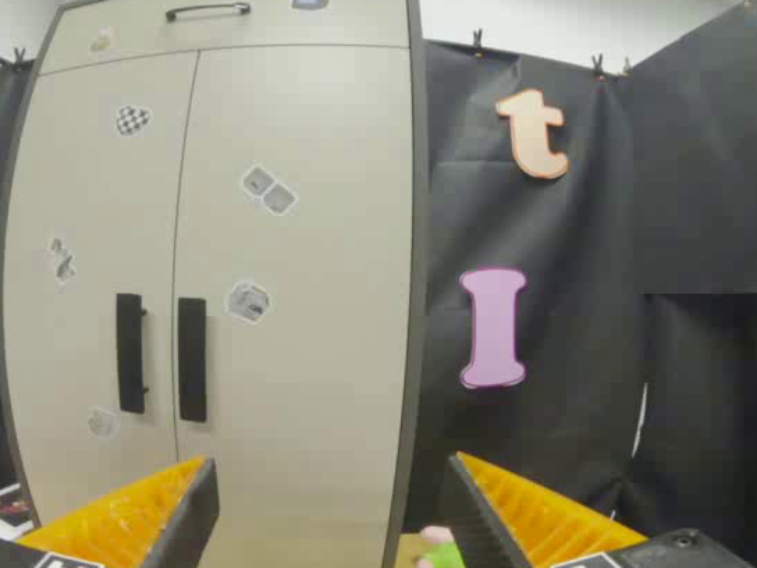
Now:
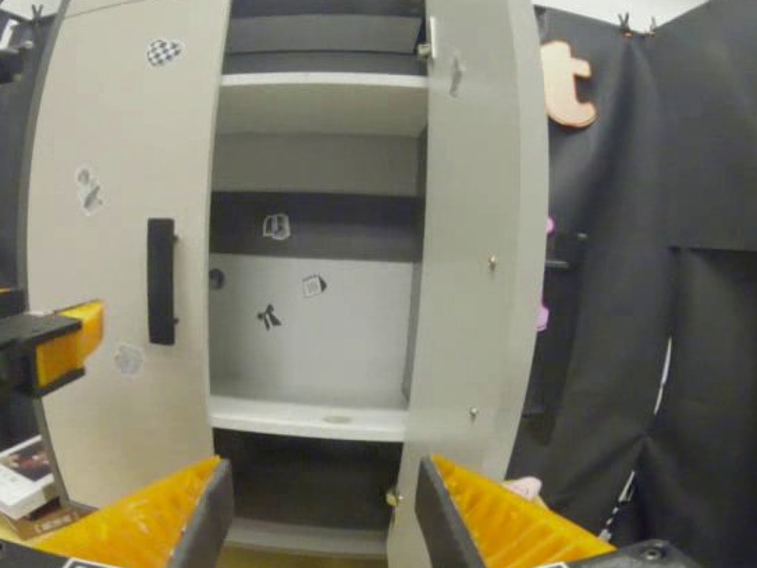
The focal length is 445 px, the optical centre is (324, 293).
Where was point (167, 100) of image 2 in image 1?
[135, 172]
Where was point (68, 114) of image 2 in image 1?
[41, 181]
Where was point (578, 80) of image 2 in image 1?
[550, 129]
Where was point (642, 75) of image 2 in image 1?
[615, 119]
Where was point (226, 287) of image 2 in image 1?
[199, 353]
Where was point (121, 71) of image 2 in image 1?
[91, 139]
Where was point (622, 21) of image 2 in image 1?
[596, 63]
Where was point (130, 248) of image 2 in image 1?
[99, 321]
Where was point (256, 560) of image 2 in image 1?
out of view
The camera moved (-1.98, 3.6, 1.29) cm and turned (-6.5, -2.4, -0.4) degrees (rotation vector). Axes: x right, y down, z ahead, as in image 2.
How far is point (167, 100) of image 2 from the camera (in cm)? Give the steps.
Match in image 1: (135, 172)
Lens distortion: too large to triangulate
Depth ≈ 44.8 cm
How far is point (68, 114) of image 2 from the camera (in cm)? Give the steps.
Match in image 1: (41, 181)
Lens distortion: too large to triangulate
Depth ≈ 45.2 cm
